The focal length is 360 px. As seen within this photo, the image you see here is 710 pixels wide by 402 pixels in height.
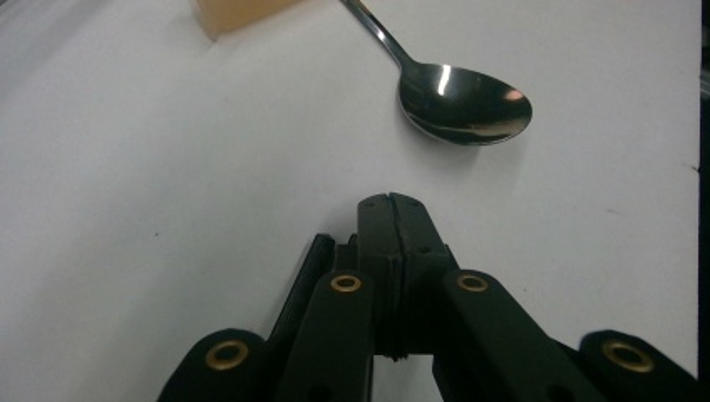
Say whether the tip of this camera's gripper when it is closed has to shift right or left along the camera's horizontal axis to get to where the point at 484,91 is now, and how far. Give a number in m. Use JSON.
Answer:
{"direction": "right", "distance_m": 0.034}

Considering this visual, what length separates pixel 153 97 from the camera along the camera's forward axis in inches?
4.89

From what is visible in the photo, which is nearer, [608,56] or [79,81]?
[79,81]

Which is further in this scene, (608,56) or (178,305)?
(608,56)

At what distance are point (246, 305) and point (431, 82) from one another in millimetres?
95

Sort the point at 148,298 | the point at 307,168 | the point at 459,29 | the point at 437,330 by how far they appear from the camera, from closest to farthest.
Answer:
the point at 437,330 < the point at 148,298 < the point at 307,168 < the point at 459,29

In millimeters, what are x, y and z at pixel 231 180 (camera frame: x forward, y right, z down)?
(116, -39, -7)

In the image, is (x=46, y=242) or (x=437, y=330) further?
(x=46, y=242)

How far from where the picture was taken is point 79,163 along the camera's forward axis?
4.43 inches

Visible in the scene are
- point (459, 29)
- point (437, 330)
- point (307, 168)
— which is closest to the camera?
point (437, 330)

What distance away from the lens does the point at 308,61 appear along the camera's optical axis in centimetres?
13.7

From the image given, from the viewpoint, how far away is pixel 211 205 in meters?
0.11

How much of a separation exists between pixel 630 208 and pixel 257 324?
13.3 centimetres

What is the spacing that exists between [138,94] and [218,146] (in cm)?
3.5

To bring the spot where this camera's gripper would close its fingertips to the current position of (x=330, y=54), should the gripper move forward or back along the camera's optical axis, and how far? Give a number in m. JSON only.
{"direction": "forward", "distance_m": 0.026}

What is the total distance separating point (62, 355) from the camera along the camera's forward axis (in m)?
0.09

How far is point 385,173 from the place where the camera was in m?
0.12

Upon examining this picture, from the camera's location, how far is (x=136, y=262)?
0.340 ft

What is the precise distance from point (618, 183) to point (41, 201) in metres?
0.19

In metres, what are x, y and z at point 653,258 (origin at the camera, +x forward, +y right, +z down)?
(0.123, 0.102, 0.020)

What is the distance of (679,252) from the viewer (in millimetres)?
125

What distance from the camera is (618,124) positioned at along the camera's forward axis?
0.14 meters

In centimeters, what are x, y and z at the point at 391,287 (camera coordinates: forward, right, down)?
(7.2, 0.7, 1.7)

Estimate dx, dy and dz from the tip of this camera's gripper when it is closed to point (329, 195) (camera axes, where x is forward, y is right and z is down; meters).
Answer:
(0.005, -0.018, -0.009)

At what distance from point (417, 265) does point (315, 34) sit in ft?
0.36

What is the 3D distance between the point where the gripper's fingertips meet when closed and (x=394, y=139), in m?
0.03

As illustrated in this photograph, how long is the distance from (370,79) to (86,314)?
0.12 meters
